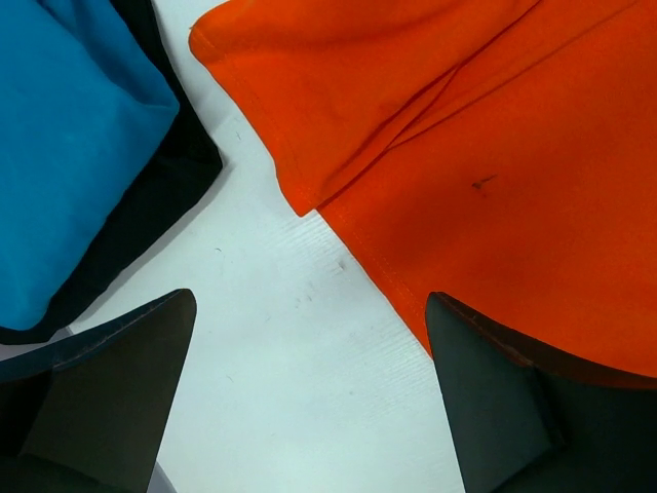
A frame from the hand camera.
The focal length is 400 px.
lateral correction for the cloth @ 470,141	right 95 mm
the cloth @ 470,141 camera distance	246 mm
